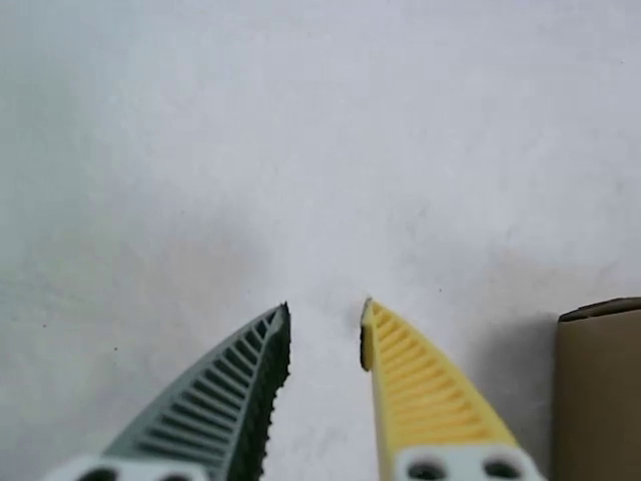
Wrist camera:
Tell me how far it is between the bare table located at (301, 120) and the surface at (41, 60). (Unit: cm) 11.8
Give me the depth of the bare table located at (301, 120). (Unit: cm) 20.9
How far does the surface at (96, 179) lie from the point of view of this shot? (Unit: cm) 19.1
Measure the straight-line distance from the surface at (623, 279) to the surface at (461, 99). (Unit: cm) 11.3
Tell me how far into the scene the surface at (237, 150) sits, measured from the camera. (Unit: cm) 20.2
